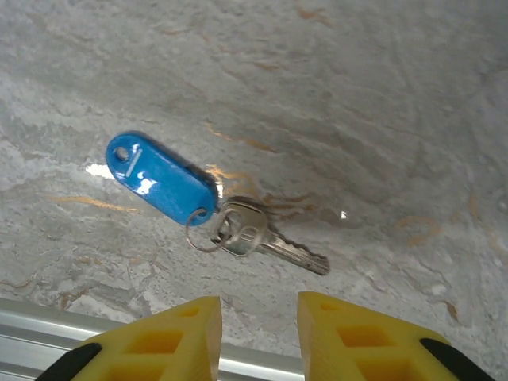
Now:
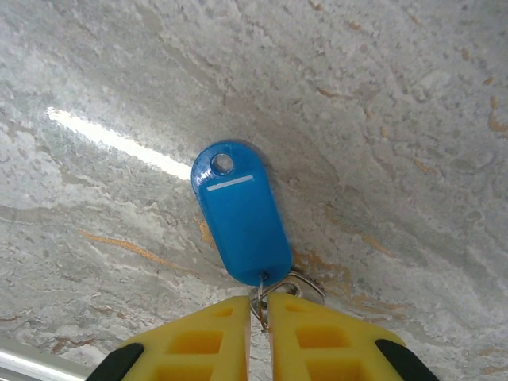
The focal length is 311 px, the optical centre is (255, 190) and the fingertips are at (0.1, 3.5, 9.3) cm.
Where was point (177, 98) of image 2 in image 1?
[74, 71]
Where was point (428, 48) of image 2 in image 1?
out of view
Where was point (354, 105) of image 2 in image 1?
[193, 35]
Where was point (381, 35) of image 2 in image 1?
out of view
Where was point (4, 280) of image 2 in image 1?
[11, 252]
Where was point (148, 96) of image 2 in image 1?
[55, 77]
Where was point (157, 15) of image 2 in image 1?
[41, 16]
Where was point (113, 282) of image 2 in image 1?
[82, 233]
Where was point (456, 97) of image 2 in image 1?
[264, 2]
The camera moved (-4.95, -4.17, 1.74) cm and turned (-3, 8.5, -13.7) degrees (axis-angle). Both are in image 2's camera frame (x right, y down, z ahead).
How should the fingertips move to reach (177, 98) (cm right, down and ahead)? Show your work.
In image 1: (74, 71)
Lens distortion: small
With the camera's turn undone = (74, 71) rotated by (3, -8.5, 13.7) degrees = (42, -12)
Disparity in x = 42 - 177 = -135 px
Pixels from centre = 42 - 255 = -213 px
Depth = (focal length * move right - pixels from centre * move ahead) / disparity = (311 * (-4.95) - (-213) * 1.74) / (-135) = (-1539.45 - (-370.62)) / (-135) = -1168.83 / (-135) = 8.7 cm
Right of the camera = (x - centre x) * depth / focal length = (177 - 255) * 8.7 / 311 = -2.2 cm
Down from the camera = (y - centre y) * depth / focal length = (98 - 190) * 8.7 / 311 = -2.6 cm
From the fingertips = (right, down, depth) - fingertips = (-2.2, -2.6, 8.7) - (0.1, 3.5, 9.3) = (-2.3, -6.1, -0.6) cm
If I closed now, would that point be between the fingertips? no
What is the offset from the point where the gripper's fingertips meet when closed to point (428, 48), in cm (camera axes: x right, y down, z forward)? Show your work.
In image 1: out of view, so can't triangulate
Depth by eye: about 7.7 cm
Right of the camera = (x - centre x) * depth / focal length = (428 - 255) * 7.7 / 311 = 4.3 cm
Down from the camera = (y - centre y) * depth / focal length = (48 - 190) * 7.7 / 311 = -3.5 cm
From the fingertips = (right, down, depth) - fingertips = (4.3, -3.5, 7.7) - (0.1, 3.5, 9.3) = (4.2, -7.0, -1.6) cm
If I closed now, would that point be between the fingertips? no
